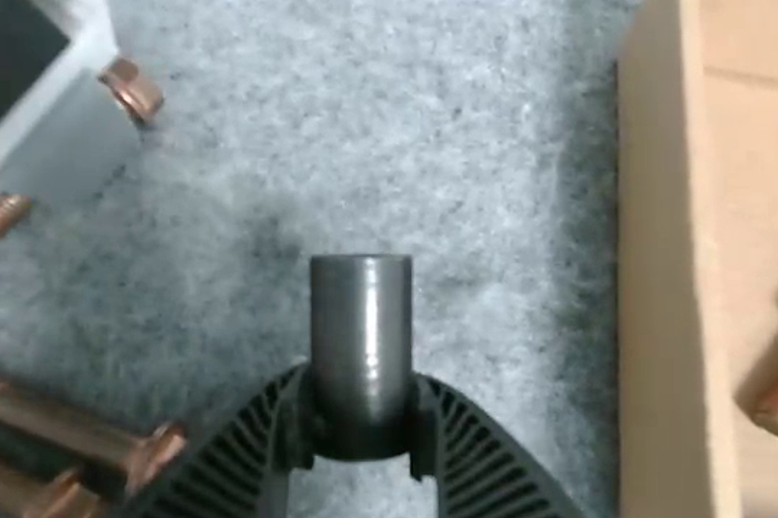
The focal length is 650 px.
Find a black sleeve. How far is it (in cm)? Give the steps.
Position in the image: (360, 332)
Edges: (361, 254), (361, 461)
Span in the image = 461 - 254 = 207 px
True span ≈ 3.6 cm
Distance = focal length · true span / span in the image = 650 · 3.6 / 207 = 11.3 cm
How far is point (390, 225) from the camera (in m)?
0.169
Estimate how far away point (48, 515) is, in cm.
12.3
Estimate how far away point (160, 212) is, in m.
0.162
